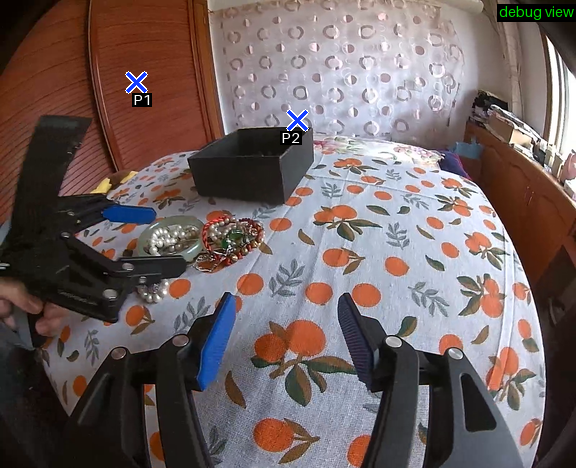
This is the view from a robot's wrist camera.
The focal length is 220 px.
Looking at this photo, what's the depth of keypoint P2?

192.9 centimetres

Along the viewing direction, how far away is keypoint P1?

64.5 centimetres

